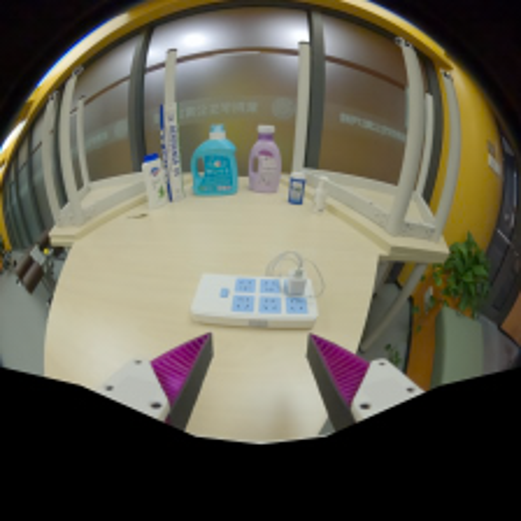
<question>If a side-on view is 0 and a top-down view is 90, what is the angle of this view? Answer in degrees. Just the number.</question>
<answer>39</answer>
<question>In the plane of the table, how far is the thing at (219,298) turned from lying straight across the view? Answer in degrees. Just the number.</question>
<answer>1</answer>
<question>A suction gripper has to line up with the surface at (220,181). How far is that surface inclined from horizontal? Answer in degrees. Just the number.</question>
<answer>86</answer>
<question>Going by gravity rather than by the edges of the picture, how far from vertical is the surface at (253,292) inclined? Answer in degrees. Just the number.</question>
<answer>88</answer>
